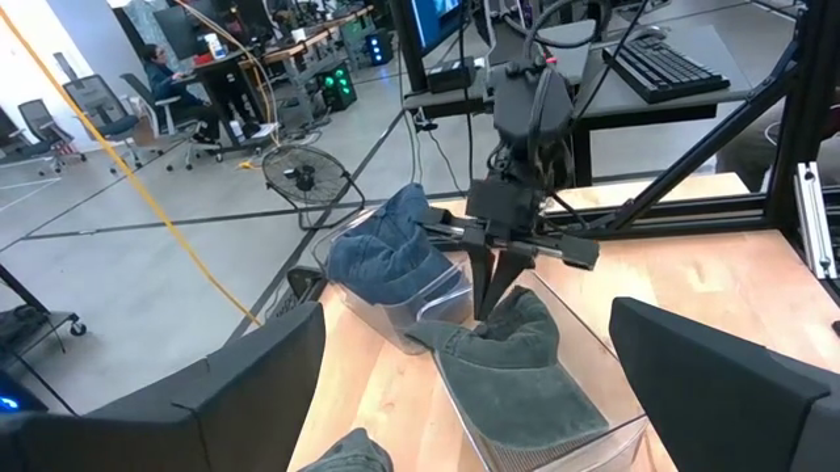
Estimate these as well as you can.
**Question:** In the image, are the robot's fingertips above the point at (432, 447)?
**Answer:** Yes

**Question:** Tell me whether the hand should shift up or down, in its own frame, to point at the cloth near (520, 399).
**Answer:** Down

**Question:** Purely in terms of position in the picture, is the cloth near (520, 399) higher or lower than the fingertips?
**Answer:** Lower

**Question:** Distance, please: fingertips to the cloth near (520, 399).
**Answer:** About 29.8 centimetres

